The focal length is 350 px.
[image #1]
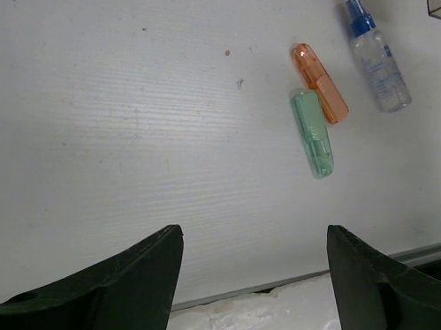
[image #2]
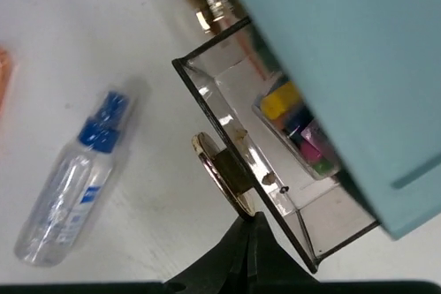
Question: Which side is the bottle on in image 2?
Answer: left

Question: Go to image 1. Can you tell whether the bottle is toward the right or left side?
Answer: right

